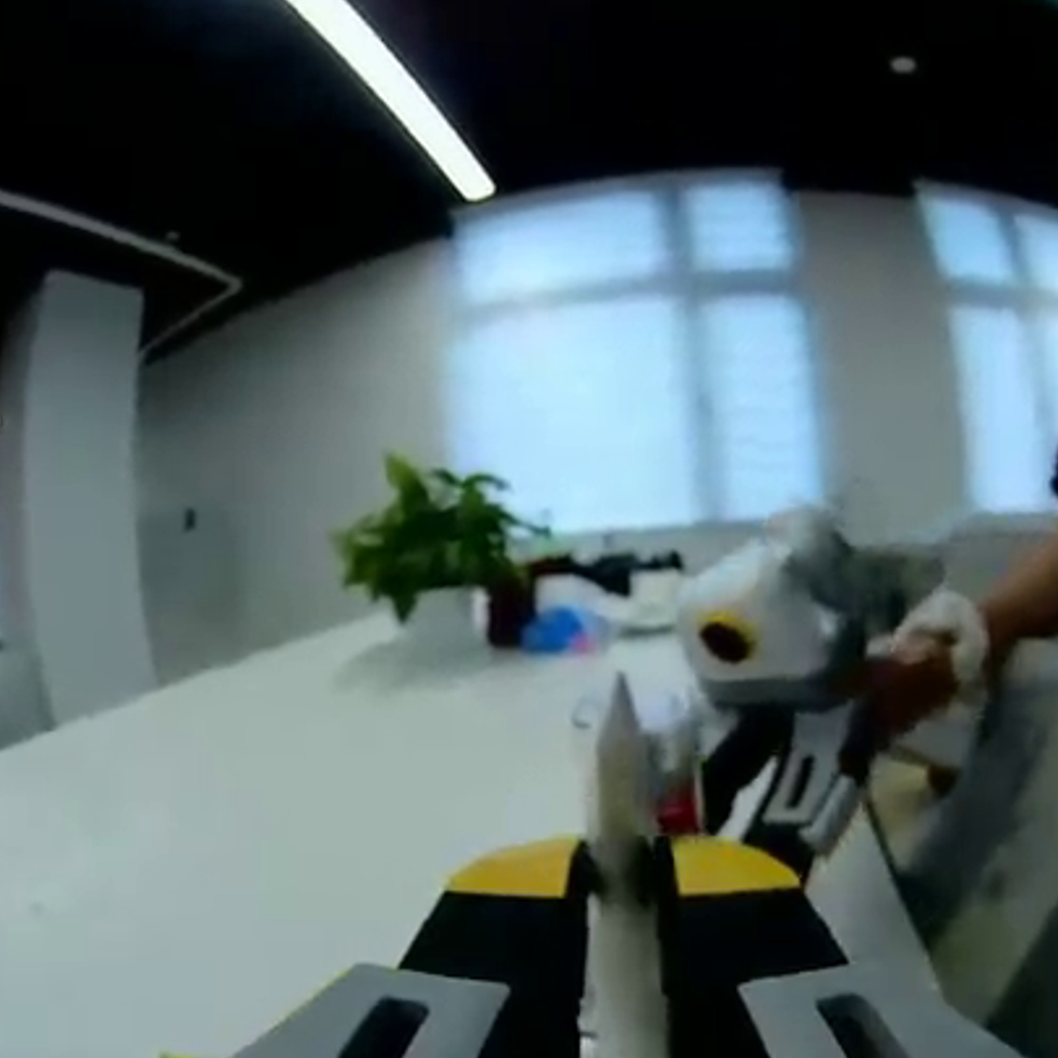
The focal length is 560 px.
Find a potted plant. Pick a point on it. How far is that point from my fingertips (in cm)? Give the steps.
Where the fingertips would meet: pixel (592, 816), depth ≈ 12.4 cm
Potted plant: pixel (434, 547), depth ≈ 89.1 cm
Ahead = object depth - fingertip depth = 89.1 - 12.4 = 76.7 cm
Right of the fingertips ≈ -27.7 cm
Down from the fingertips ≈ -14.1 cm
Distance = sqrt(ahead^2 + right^2 + down^2) = sqrt(76.7^2 + (-27.7)^2 + (-14.1)^2) = 82.8 cm
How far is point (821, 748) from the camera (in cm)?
20.8
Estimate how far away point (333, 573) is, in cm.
238.9
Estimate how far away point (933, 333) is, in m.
1.942
